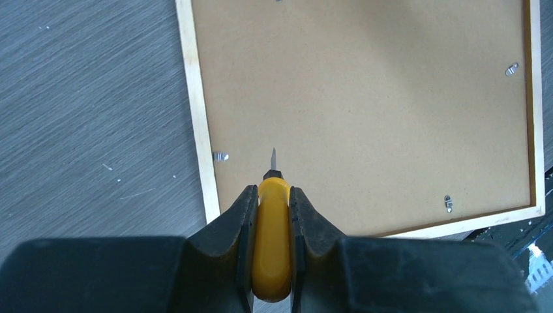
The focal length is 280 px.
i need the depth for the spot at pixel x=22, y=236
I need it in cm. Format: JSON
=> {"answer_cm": 27.9}
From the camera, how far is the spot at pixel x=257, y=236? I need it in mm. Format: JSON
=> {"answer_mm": 110}
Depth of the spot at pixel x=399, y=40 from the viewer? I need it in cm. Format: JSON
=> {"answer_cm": 33.6}
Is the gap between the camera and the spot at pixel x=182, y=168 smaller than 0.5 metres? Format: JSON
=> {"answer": true}
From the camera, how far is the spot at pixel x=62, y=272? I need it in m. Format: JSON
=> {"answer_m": 0.032}
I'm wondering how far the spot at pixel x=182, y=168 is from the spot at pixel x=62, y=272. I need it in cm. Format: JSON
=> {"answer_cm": 28.2}
